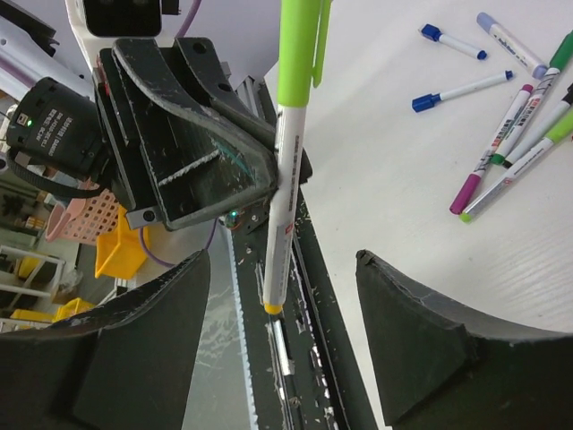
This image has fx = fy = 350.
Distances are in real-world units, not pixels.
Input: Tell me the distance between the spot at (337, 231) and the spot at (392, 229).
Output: ~0.077 m
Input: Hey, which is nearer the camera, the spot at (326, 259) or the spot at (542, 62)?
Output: the spot at (542, 62)
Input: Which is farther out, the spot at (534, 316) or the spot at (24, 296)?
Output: the spot at (24, 296)
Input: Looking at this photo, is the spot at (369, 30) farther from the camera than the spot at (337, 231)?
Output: yes
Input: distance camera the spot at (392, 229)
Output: ~0.390 m
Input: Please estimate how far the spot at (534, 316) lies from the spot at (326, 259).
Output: ~0.226 m
